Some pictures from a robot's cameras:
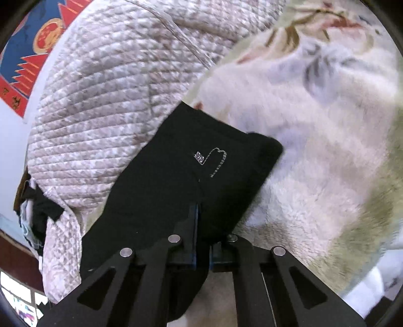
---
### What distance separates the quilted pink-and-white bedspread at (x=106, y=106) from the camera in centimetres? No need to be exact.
37cm

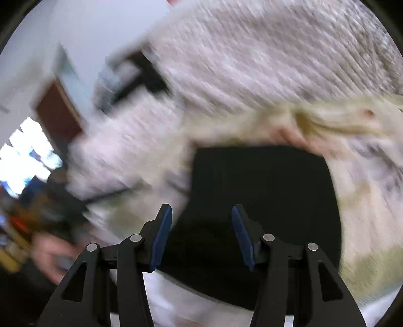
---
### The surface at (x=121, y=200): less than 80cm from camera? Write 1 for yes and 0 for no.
1

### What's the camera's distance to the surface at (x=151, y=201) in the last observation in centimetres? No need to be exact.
28cm

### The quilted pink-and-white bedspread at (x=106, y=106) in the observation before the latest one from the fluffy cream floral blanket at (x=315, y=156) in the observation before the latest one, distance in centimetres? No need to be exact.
49cm

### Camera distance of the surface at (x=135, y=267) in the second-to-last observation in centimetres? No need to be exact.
6cm

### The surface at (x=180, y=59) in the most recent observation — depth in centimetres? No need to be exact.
50cm

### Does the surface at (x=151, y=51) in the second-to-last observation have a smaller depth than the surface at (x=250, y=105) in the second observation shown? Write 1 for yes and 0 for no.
1

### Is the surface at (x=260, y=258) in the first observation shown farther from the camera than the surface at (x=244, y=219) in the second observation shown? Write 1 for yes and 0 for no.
0

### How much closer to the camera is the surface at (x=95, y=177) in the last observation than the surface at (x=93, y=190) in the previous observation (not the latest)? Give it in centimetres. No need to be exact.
8cm

